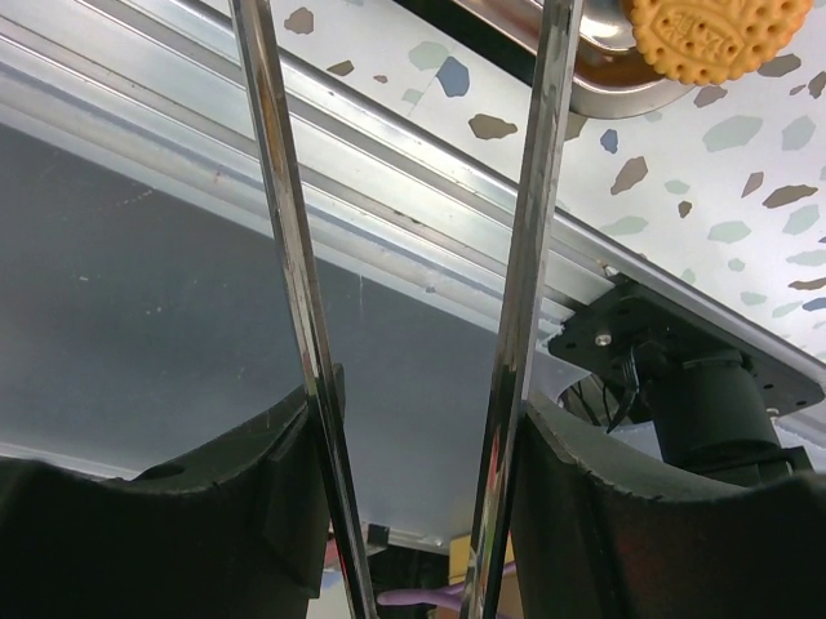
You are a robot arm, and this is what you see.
Question: What is the distance that the fingertips are from the orange round cookie seen at x=695, y=41? Round it. Reply in plain English.
Answer: The distance from the fingertips to the orange round cookie seen at x=695, y=41 is 13 cm.

